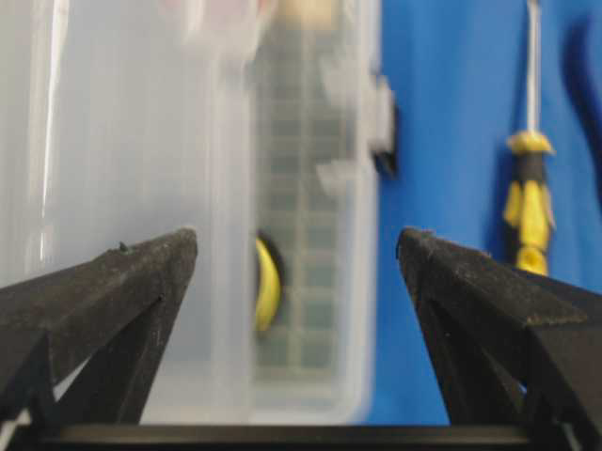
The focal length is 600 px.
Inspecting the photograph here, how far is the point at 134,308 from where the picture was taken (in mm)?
123

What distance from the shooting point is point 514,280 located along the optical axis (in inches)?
4.52

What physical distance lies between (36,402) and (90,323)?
0.017m

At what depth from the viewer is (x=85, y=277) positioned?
4.62 inches

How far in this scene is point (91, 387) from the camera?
5.02 inches

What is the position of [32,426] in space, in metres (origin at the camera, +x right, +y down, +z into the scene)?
(-0.037, 0.030, 0.086)

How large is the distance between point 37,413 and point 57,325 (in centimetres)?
1.3

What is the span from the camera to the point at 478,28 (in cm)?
37.1

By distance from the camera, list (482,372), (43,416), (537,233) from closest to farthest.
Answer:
(43,416) < (482,372) < (537,233)

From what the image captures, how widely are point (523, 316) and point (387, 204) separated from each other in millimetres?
266

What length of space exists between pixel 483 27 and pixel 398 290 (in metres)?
0.172

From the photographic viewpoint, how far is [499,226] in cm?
35.8

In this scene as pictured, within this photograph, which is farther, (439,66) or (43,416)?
(439,66)

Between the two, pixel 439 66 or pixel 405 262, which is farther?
pixel 439 66

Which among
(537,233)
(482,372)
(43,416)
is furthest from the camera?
(537,233)

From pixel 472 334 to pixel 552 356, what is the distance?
0.086ft

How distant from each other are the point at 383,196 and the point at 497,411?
245mm

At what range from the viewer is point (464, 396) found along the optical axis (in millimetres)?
124

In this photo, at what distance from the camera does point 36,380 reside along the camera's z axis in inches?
3.53

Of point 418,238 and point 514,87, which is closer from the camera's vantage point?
point 418,238

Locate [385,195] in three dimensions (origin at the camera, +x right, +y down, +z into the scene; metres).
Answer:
(0.057, -0.016, 0.361)

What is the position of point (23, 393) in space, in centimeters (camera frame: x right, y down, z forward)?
(-4.0, 2.6, 8.9)

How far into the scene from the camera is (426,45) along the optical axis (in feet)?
1.210
